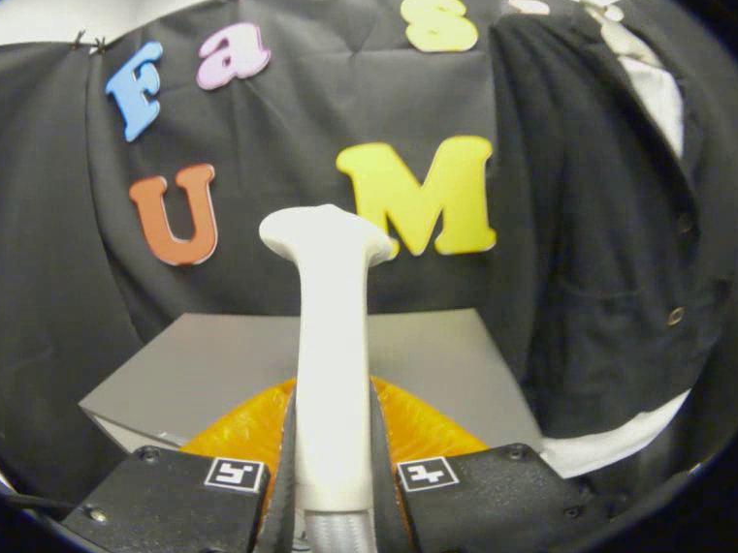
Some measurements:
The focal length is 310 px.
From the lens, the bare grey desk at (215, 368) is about 36 centimeters away.
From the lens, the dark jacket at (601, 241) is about 24 centimeters away.
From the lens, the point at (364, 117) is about 62 centimeters away.
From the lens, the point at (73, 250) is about 58 centimeters away.
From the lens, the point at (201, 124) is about 61 centimeters away.
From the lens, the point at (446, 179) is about 67 centimeters away.
